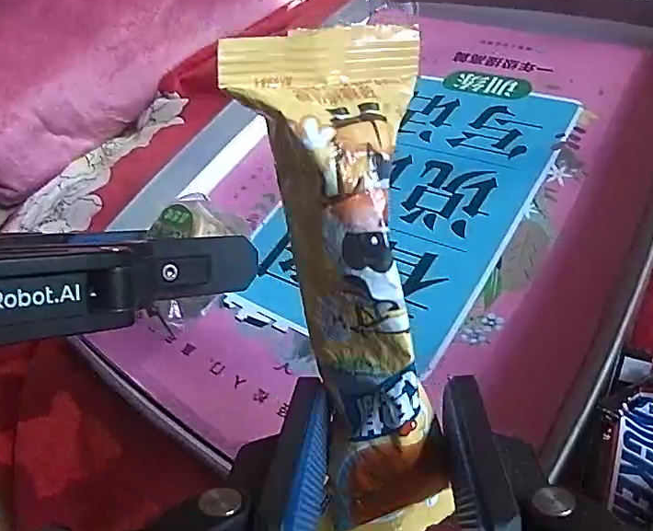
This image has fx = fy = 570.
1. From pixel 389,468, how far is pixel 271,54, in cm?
Roughly 7.9 cm in a straight line.
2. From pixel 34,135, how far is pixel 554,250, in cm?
Roughly 36.5 cm in a straight line.
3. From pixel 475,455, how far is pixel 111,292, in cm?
Roughly 8.3 cm in a straight line.
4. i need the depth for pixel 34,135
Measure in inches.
I'd say 14.8 in.
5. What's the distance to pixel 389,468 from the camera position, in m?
Maybe 0.103 m.
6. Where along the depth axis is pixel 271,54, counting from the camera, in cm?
9.4 cm or so.
